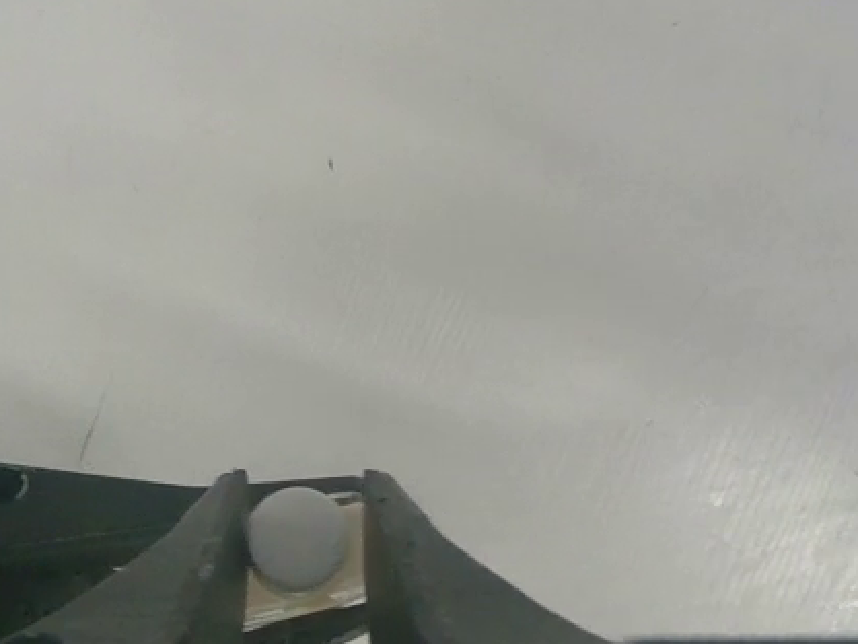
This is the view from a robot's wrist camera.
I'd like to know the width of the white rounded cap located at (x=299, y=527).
I'd estimate 1.5 centimeters.

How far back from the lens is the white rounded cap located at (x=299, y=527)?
The camera is 12.6 centimeters from the white rounded cap located at (x=299, y=527).

